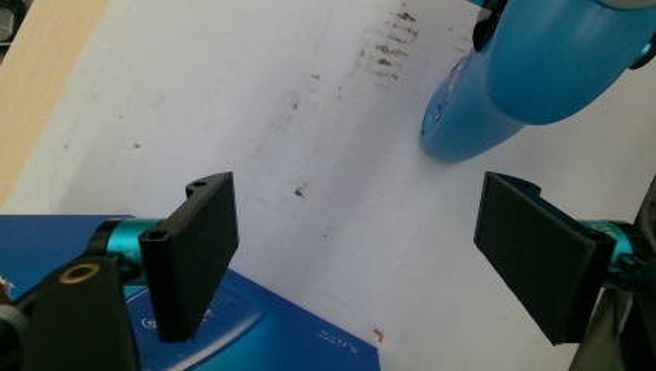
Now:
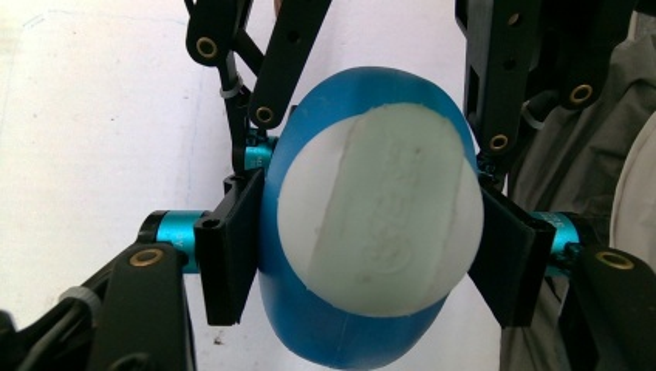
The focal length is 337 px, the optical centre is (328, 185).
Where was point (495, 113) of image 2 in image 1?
out of view
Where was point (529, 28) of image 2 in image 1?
out of view
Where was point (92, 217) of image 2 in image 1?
[222, 33]
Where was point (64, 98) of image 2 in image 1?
out of view
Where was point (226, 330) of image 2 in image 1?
[311, 183]
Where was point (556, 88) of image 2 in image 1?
out of view
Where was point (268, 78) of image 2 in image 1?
moved
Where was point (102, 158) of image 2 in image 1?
out of view
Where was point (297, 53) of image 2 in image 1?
moved
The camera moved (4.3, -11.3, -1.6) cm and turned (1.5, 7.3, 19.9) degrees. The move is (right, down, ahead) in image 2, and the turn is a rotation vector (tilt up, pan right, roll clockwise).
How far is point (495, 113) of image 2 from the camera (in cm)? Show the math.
Match in image 1: out of view, so can't triangulate
Depth ~ 9.7 cm
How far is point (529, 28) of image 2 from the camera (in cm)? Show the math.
Match in image 1: out of view, so can't triangulate
Depth ~ 8.3 cm
